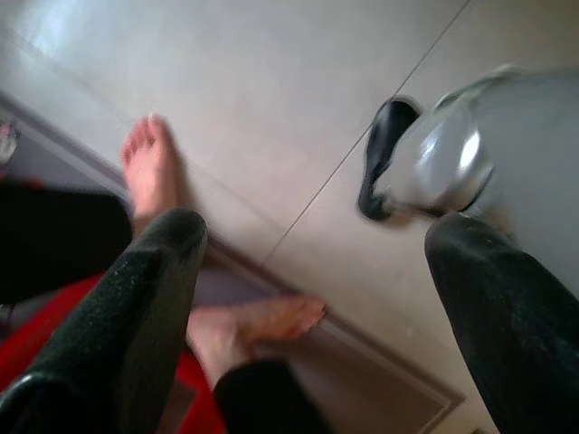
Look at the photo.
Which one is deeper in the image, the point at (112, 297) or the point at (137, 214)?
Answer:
point at (137, 214)
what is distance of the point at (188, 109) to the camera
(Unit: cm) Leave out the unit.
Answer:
58.9
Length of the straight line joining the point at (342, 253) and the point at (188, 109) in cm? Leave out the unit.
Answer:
34.5
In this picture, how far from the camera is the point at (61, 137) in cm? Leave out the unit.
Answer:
62.7
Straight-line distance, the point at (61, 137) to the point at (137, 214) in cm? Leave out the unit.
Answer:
19.4
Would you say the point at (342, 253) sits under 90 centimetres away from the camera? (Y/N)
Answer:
Y
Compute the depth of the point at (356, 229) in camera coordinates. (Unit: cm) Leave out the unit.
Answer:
61.5
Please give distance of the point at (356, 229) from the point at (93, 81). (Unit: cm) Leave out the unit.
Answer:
48.7
